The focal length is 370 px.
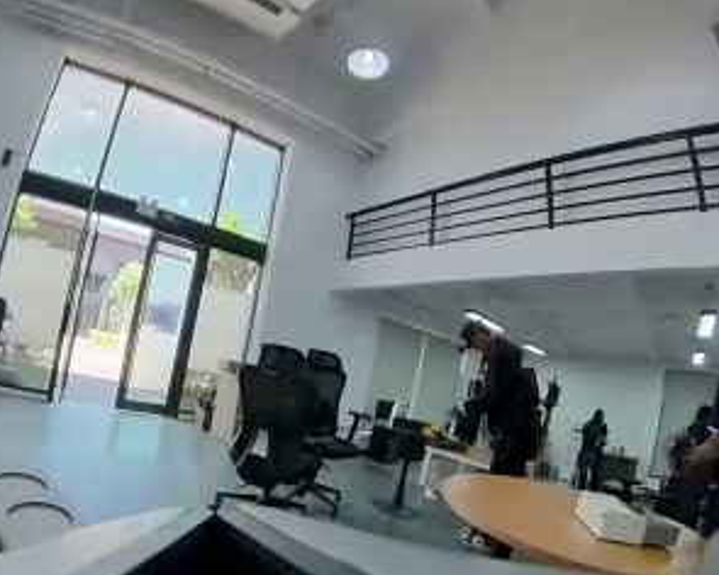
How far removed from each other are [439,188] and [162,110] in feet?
13.18

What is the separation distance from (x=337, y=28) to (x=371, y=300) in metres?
4.38

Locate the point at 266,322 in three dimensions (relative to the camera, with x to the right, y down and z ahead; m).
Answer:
(-1.294, 0.501, 5.164)

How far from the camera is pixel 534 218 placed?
439.3 cm

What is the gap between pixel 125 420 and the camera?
11.315 ft

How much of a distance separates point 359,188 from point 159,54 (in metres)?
3.75

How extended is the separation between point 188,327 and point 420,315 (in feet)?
14.50

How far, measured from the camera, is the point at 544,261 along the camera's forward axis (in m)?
4.21

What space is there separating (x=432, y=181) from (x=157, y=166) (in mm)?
3831

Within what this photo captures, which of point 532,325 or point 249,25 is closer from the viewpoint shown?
point 249,25

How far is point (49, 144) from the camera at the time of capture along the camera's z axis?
10.923 ft

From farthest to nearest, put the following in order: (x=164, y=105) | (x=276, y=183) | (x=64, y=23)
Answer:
(x=276, y=183)
(x=164, y=105)
(x=64, y=23)

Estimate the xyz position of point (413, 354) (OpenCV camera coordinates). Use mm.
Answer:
(1052, 1262, 7319)

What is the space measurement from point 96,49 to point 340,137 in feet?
12.74

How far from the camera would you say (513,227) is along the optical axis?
4.54m

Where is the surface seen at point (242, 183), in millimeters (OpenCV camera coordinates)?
(-1678, -1609, 5338)

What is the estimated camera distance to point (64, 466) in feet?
5.77

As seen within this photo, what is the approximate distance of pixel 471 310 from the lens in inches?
248.26

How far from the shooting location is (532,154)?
4.48 meters

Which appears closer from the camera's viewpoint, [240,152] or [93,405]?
[93,405]

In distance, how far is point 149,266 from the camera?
427.4 centimetres

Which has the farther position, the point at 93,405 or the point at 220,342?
the point at 220,342

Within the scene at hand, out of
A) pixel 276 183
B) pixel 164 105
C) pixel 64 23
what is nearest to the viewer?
pixel 64 23
